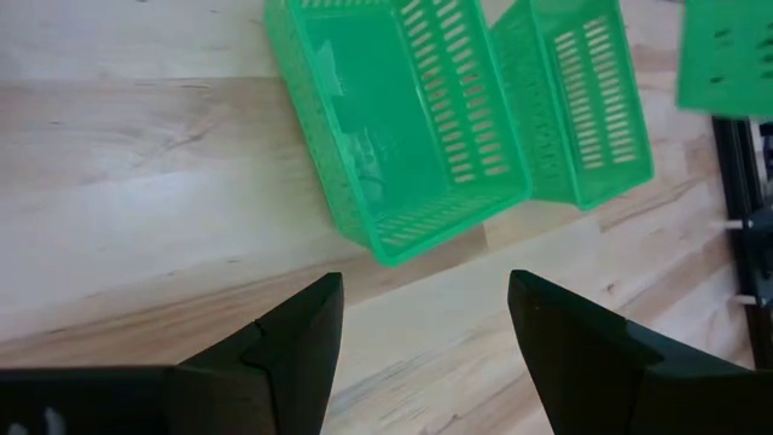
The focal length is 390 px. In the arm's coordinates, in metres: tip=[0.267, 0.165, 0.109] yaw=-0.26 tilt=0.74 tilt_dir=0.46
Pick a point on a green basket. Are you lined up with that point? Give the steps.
Green basket: pixel (559, 36)
Spot straight below the gripper: (284, 280)
Offset right in the image ~ 0.228 m
Offset up in the image ~ 0.202 m
Image right, in the arm's axes = (cos(yaw), sin(yaw)) = (cos(-0.26), sin(-0.26)) = (0.966, -0.257)
Image up, in the arm's axes = (-sin(yaw), cos(yaw)) = (0.257, 0.966)
Move = offset right * image right + offset up * image up = 0.228 * (0.966, -0.257) + 0.202 * (0.257, 0.966) = (0.272, 0.137) m
New position = tip + move = (0.267, 0.165) + (0.272, 0.137) = (0.539, 0.302) m
Distance to move = sqrt(0.272**2 + 0.137**2) = 0.305 m
Lined up (within 0.02 m)? 0.305 >= 0.02, so no
